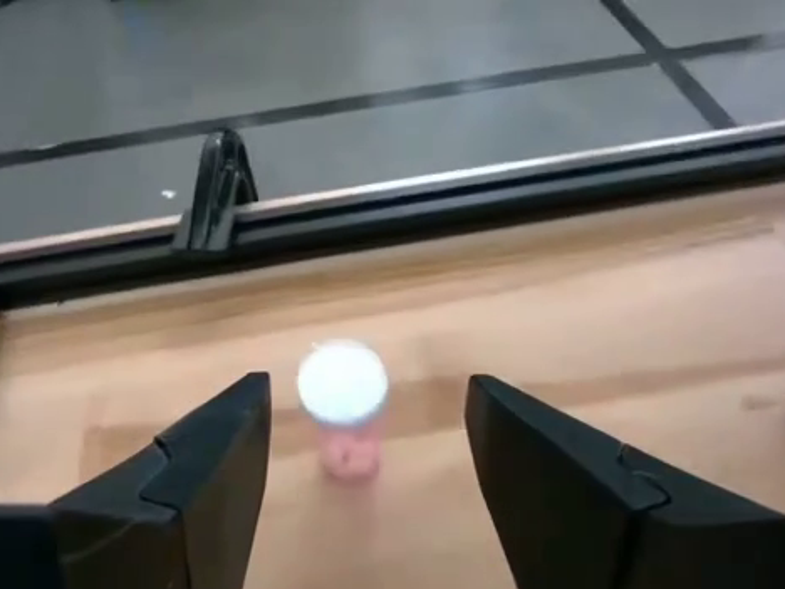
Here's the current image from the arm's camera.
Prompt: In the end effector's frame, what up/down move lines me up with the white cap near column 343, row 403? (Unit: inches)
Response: For the arm to point straight at the white cap near column 343, row 403, its up/down shift in the end effector's frame is 0.8 inches down.

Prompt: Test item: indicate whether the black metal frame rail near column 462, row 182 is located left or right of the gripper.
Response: For alignment with the black metal frame rail near column 462, row 182, the direction of travel is right.

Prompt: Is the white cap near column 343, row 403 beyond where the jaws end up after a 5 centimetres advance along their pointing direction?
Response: no

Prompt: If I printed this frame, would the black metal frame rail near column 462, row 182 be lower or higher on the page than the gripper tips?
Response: The black metal frame rail near column 462, row 182 is higher in the frame.

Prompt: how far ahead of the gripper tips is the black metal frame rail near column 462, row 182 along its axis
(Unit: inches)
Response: The remaining forward travel before the fingers are even with the black metal frame rail near column 462, row 182 is 6.7 inches.

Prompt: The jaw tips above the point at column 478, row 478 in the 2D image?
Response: Yes.

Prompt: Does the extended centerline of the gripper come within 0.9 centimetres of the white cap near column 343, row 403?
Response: no

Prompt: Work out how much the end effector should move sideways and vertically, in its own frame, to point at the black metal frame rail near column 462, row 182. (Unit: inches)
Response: To line the gripper up with the black metal frame rail near column 462, row 182 in its own frame, it should move 2.1 inches right and 0.9 inches up.

